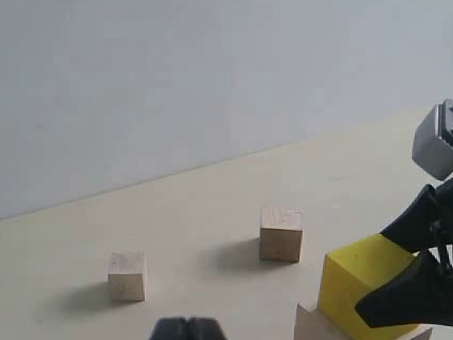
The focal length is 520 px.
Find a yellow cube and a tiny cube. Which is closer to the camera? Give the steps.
Yellow cube: pixel (363, 265), depth: about 41.2 cm
Tiny cube: pixel (126, 267), depth: about 57.8 cm
Compare the depths: 41.2 < 57.8
Answer: yellow cube
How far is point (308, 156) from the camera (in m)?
0.873
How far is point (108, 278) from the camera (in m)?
0.622
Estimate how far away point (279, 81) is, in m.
0.837
